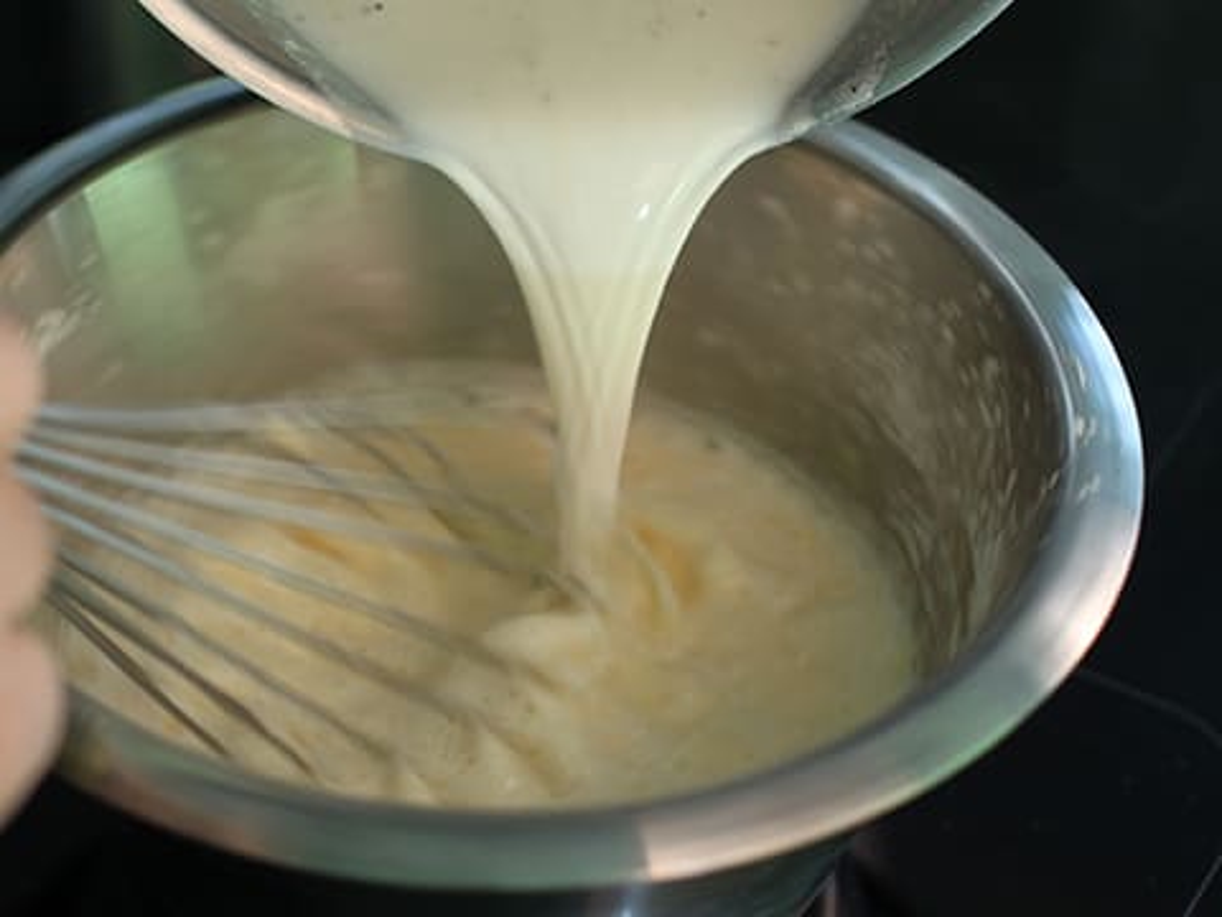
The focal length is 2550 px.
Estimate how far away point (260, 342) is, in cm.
53.1
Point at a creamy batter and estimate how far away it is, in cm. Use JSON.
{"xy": [568, 666], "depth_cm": 48.0}
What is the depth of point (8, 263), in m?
0.45
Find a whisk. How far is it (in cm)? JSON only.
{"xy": [319, 515], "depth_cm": 49.0}
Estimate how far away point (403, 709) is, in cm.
47.6
